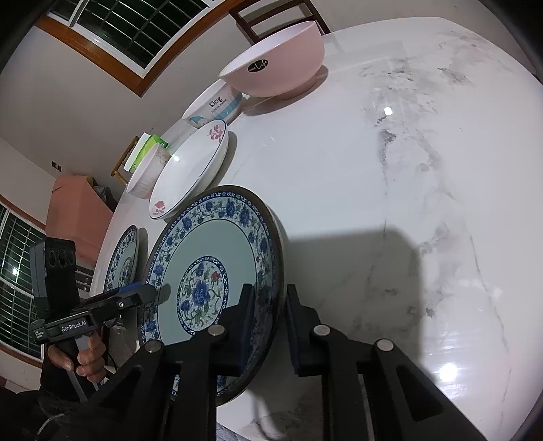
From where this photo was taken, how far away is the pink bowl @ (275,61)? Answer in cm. 15.9
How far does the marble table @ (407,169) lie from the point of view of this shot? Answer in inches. 4.4
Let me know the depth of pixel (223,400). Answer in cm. 9.4
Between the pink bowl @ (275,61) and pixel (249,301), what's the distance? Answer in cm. 22.0
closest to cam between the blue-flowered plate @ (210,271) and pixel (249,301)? pixel (249,301)
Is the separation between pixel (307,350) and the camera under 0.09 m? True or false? True.
